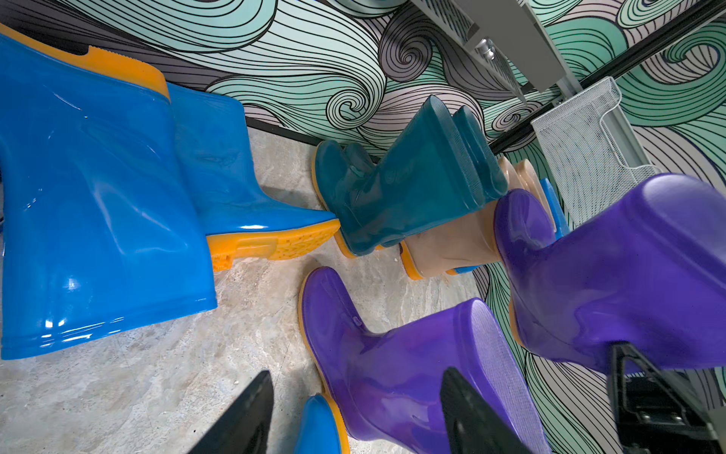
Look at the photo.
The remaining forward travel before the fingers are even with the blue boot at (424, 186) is 29.1 centimetres.
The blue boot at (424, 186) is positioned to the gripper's right.
